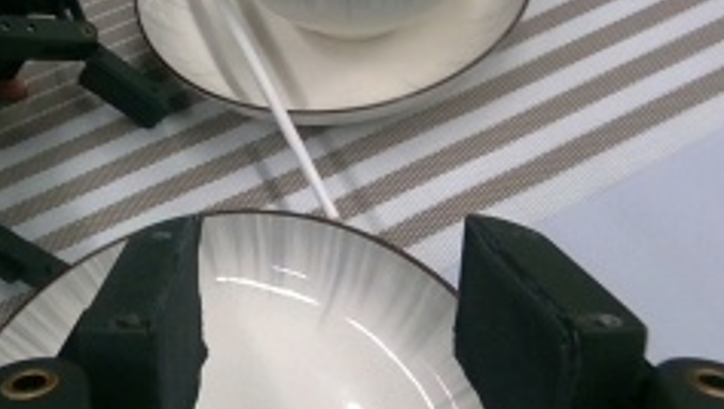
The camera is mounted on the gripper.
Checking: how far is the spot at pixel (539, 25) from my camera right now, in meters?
approximately 0.324 meters
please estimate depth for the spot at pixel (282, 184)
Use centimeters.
approximately 27.7 centimeters
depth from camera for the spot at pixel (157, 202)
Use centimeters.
approximately 27.4 centimeters
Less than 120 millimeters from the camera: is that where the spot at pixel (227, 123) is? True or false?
false
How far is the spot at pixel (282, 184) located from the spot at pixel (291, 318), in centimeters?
approximately 7.1 centimeters
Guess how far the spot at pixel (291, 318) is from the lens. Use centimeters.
approximately 22.6 centimeters
